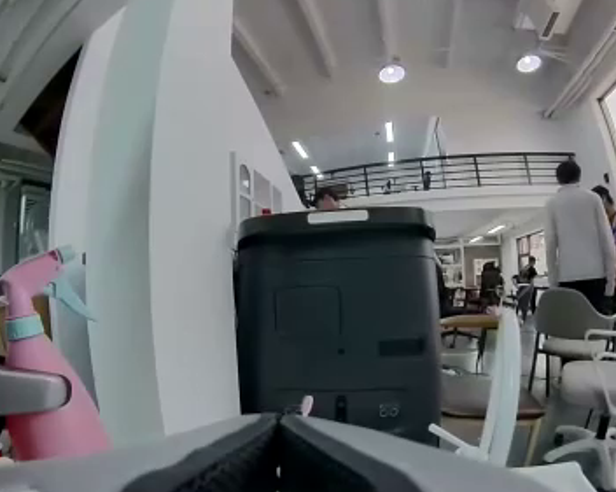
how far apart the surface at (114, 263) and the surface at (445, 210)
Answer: 6.268 metres.
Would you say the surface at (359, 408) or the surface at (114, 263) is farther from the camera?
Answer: The surface at (359, 408).
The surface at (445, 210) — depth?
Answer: 5.625 metres.
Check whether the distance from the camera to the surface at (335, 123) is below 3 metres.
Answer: No.
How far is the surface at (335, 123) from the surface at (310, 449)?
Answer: 7.084 metres.
